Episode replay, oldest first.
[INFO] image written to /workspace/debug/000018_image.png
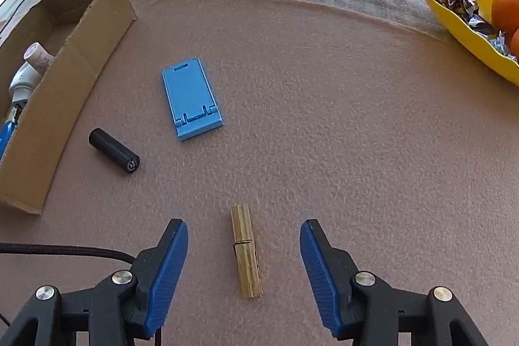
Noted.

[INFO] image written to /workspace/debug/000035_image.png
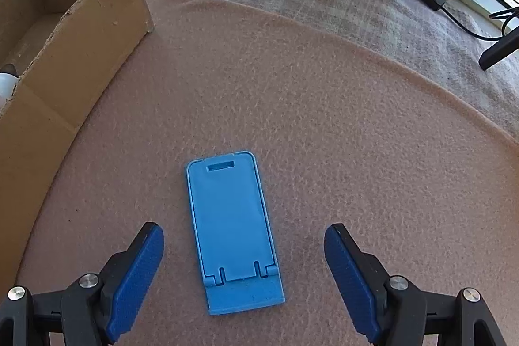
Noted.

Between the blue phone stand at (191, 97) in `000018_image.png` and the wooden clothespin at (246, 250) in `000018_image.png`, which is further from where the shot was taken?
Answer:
The blue phone stand.
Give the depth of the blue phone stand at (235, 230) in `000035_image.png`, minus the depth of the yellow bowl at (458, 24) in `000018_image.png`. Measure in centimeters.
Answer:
-5 cm.
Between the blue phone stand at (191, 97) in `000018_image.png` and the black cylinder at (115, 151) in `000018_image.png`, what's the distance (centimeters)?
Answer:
8 cm.
